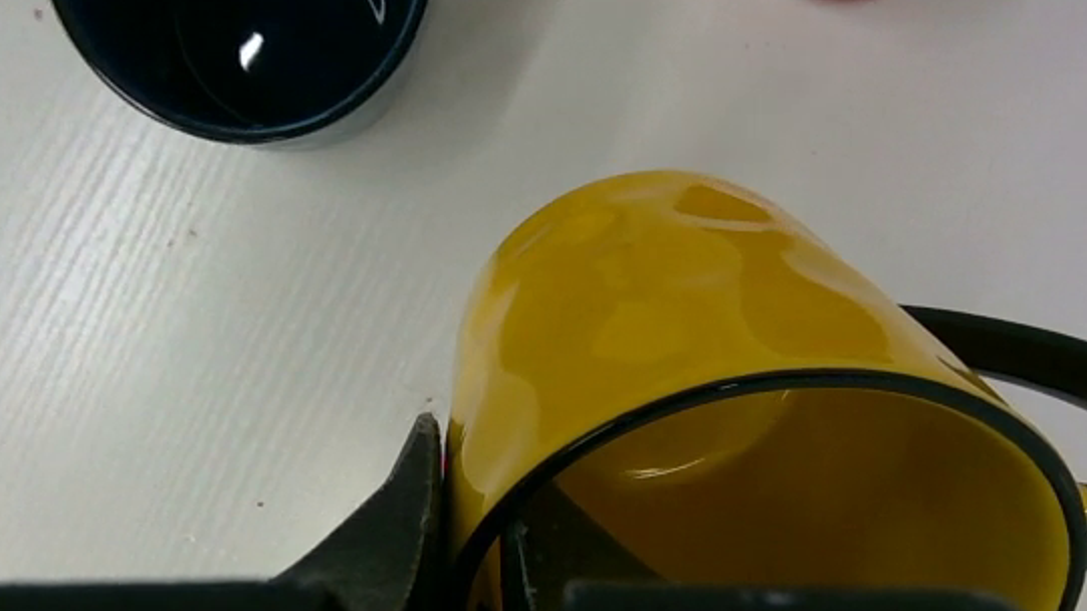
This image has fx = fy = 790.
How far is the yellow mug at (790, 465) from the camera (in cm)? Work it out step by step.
Actual size ≈ 8.0 cm
Endpoints: (449, 465), (1063, 465)
Size in pixels = 1063 − 449 = 614 px
Depth = focal length × actual size ÷ size in pixels = 790 × 8.0 ÷ 614 = 10.3 cm
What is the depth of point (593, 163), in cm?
27.4
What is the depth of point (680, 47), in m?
0.271
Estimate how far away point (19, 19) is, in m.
0.249
